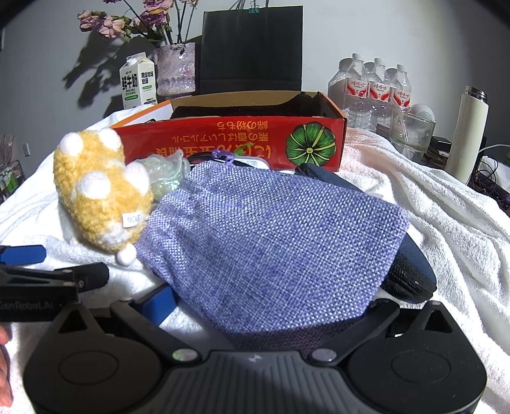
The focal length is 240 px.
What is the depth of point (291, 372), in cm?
4.9
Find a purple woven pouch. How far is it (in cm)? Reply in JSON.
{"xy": [271, 236], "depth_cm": 10.8}
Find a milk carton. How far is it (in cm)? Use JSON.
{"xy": [137, 81], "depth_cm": 45.7}
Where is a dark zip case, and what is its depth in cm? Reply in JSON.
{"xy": [411, 271], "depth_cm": 9.8}
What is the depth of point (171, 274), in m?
0.13
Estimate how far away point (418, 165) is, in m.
0.24
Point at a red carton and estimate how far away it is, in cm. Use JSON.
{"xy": [229, 140], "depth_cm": 26.0}
